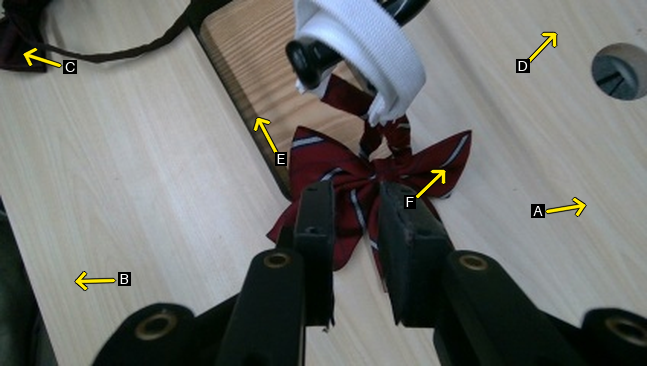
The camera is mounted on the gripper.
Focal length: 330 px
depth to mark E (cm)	27.8
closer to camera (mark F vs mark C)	mark F
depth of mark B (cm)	27.6
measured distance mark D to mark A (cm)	14.5
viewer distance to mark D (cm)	27.9
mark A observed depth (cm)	25.5
